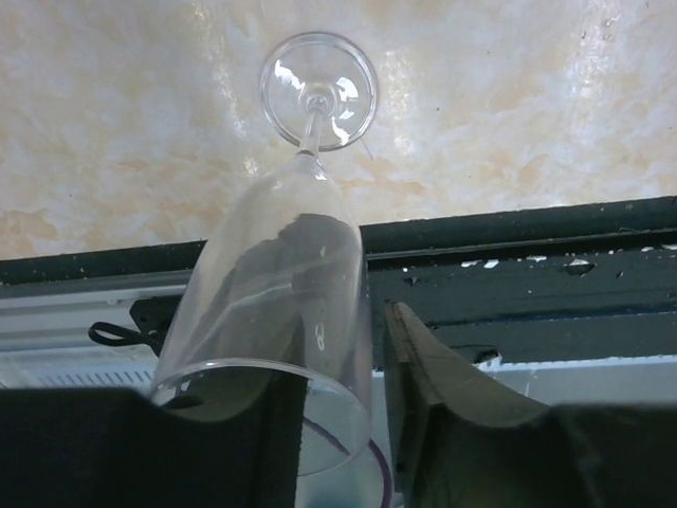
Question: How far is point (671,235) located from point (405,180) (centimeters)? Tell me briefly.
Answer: The Euclidean distance from point (671,235) to point (405,180) measures 19.4 cm.

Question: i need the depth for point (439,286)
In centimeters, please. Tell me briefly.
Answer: From where the picture was taken, point (439,286) is about 35.1 cm away.

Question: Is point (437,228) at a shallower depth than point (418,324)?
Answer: no

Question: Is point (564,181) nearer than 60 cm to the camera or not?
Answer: yes

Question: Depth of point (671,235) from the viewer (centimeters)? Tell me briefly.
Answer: Point (671,235) lies at roughly 31.2 cm from the camera.

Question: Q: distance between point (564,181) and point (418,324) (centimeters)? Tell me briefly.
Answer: distance from point (564,181) to point (418,324) is roughly 21.8 cm

